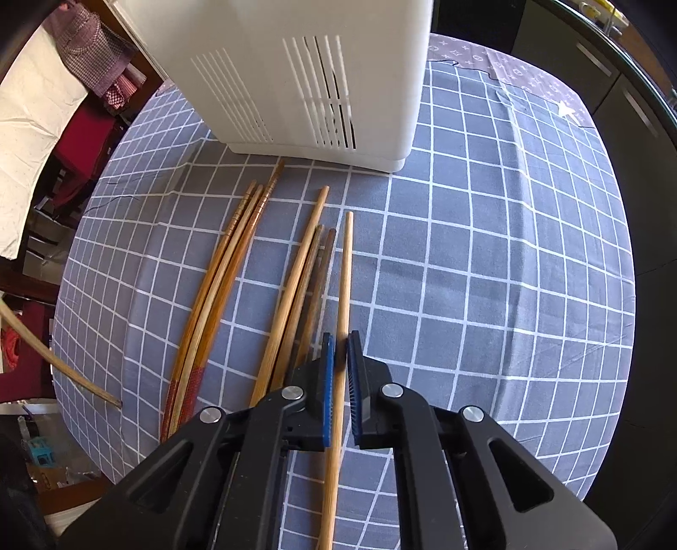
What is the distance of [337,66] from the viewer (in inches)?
3.09

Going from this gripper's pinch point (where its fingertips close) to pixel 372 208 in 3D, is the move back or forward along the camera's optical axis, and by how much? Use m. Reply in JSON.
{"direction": "forward", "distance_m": 0.020}

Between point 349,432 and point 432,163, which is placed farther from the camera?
point 432,163

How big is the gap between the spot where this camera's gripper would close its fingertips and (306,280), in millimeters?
42

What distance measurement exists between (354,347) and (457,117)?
0.183 meters

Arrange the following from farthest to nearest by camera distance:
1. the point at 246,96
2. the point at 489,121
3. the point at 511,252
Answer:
1. the point at 489,121
2. the point at 511,252
3. the point at 246,96

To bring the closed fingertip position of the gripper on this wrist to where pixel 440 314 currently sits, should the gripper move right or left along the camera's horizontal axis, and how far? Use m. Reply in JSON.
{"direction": "right", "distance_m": 0.055}

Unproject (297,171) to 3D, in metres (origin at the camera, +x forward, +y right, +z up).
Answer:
(0.162, -0.026, 0.071)

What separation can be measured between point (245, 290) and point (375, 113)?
0.119 meters

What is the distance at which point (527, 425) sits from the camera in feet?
0.354

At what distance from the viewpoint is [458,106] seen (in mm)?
160

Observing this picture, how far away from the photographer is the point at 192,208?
16.9 centimetres

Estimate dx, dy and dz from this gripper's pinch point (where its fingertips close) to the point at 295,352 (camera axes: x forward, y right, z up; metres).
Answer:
(0.008, -0.023, -0.003)

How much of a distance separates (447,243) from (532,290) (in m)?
0.064

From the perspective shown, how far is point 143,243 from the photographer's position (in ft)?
0.562

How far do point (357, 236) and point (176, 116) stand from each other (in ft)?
0.829

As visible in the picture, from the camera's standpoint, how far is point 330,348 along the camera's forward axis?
11.0 centimetres

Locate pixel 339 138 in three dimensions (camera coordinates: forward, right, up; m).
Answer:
(0.129, 0.002, 0.078)

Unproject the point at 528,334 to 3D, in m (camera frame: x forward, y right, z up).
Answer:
(0.121, 0.113, -0.033)

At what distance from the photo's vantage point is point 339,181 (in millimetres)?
156

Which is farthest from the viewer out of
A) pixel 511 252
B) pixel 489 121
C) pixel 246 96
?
pixel 489 121

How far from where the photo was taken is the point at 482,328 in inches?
4.95

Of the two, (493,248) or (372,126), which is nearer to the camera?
(372,126)

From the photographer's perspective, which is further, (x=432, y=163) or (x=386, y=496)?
(x=432, y=163)

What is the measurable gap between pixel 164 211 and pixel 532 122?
32.6 cm

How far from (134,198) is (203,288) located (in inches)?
5.63

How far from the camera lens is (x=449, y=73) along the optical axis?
16.9cm
